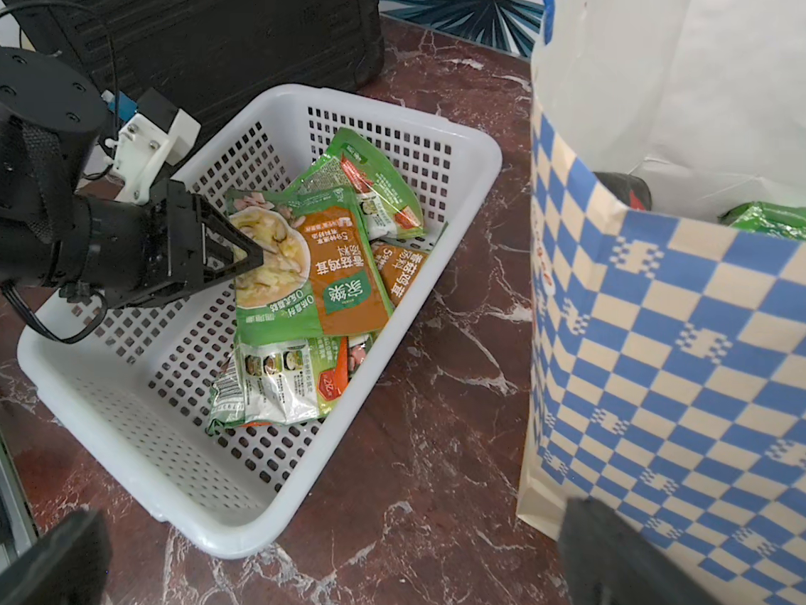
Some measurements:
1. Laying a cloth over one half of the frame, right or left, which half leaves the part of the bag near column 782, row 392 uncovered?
Left.
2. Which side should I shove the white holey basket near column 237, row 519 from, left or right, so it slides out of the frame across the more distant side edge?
Left.
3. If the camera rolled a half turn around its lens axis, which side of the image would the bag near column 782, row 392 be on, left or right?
Left.
